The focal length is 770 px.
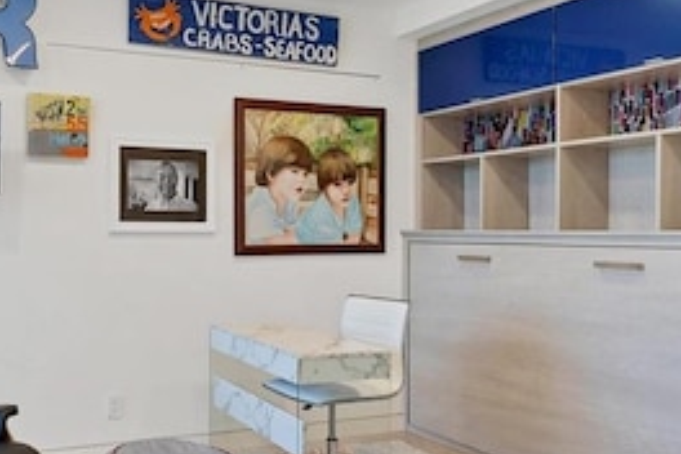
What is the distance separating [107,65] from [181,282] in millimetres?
1260

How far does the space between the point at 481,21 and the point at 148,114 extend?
2.01 m

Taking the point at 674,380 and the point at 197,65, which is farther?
the point at 197,65

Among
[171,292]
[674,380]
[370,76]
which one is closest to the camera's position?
[674,380]

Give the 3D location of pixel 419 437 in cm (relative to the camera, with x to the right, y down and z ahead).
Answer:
(43, 127, 483)

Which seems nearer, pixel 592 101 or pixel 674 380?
pixel 674 380

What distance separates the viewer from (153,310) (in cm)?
413

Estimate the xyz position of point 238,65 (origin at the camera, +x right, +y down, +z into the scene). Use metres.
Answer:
(-0.61, -0.93, 4.42)

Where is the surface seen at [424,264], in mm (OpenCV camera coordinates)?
(464, 227, 4852)

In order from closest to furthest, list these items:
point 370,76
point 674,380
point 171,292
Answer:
point 674,380 → point 171,292 → point 370,76

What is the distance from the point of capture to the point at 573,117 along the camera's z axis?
13.9ft

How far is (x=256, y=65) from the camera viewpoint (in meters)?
4.49

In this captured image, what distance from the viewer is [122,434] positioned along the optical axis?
4012 millimetres

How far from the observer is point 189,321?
4.24 m

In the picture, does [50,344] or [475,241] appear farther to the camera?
[475,241]

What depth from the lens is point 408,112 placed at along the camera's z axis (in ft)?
16.7

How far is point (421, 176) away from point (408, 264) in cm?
57

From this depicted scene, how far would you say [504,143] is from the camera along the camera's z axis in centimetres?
479

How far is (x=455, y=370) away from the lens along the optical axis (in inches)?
180

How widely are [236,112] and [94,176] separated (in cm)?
92

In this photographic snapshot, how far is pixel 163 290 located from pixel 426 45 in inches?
90.8

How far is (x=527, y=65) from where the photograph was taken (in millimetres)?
4372

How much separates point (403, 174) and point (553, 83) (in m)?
1.16
